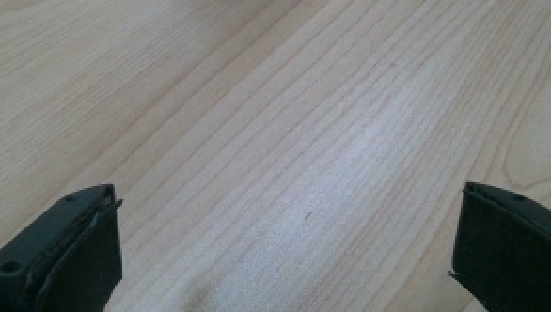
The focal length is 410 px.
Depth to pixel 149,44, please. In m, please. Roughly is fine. 0.19 m
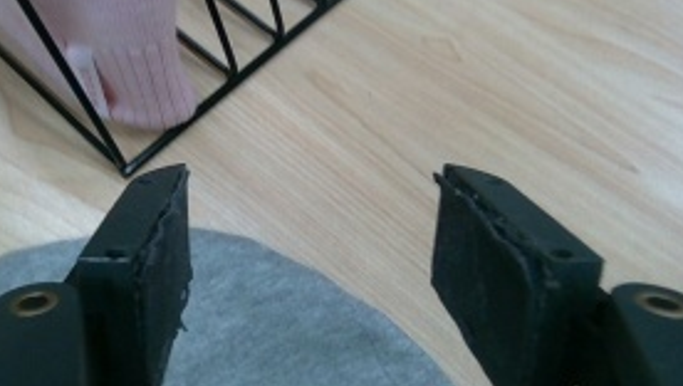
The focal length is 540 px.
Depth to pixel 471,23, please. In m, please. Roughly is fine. 0.28 m
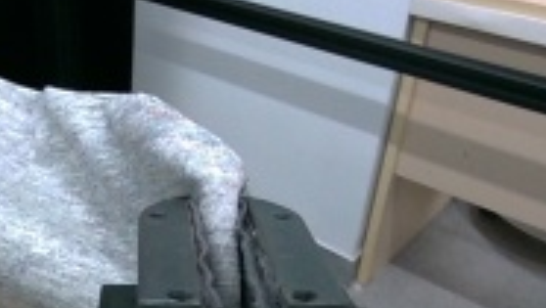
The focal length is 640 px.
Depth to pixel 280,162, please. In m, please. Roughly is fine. 1.62 m
